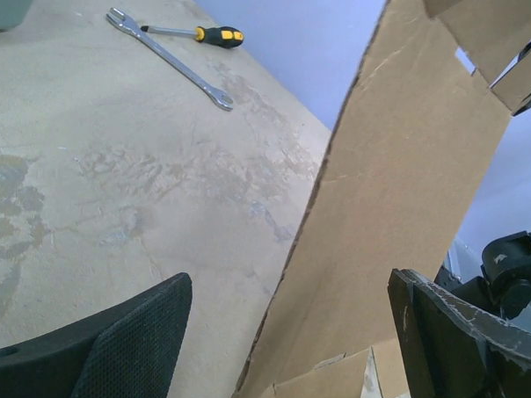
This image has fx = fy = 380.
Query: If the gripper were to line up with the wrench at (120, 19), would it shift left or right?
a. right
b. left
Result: b
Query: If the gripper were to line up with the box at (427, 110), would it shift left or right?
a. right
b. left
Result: a
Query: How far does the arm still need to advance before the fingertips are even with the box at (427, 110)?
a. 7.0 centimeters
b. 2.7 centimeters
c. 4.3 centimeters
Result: a
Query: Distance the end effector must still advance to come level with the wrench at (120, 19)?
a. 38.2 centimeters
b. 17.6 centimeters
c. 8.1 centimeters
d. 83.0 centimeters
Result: a
